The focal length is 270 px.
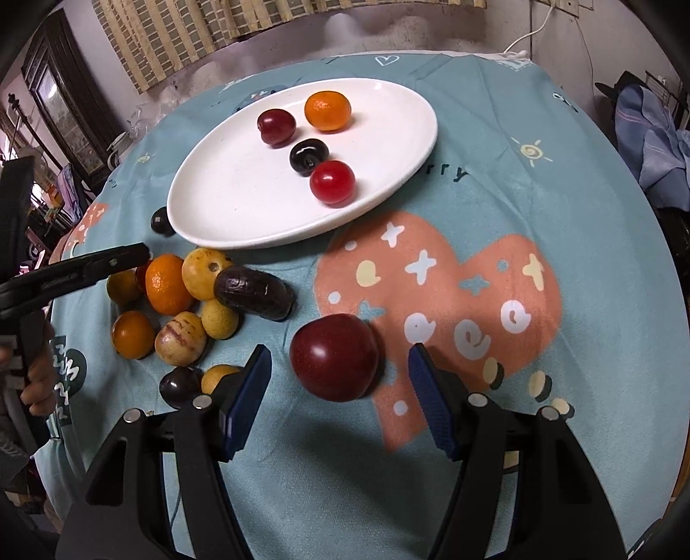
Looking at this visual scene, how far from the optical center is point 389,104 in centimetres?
22.2

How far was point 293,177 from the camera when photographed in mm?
213

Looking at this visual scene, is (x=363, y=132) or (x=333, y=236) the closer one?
(x=333, y=236)

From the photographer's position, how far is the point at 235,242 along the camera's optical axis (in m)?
0.151

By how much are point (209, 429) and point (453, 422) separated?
0.073 metres

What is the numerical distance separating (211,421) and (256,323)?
0.314ft

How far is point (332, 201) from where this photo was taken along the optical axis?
0.173m

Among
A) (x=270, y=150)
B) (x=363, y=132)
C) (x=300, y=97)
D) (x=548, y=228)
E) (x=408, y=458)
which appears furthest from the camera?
(x=300, y=97)

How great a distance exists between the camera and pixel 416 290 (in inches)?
5.68

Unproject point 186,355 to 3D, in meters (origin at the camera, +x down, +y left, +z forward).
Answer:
(0.045, 0.095, 0.138)

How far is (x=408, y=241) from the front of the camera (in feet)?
0.526

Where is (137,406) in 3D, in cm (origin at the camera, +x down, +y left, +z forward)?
(10.2, 16.6, 15.0)

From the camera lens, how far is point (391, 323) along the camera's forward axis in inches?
5.47

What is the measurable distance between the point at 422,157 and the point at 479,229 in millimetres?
59

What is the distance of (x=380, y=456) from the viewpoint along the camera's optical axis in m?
0.108

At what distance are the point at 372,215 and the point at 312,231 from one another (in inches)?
1.97

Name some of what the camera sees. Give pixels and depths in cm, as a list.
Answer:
- white oval plate [224, 203]: 22.0 cm
- big red plum [334, 356]: 10.8 cm
- small dark plum [179, 387]: 12.9 cm
- dark wrinkled date [255, 292]: 13.4 cm

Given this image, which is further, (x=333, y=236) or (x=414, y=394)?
(x=333, y=236)
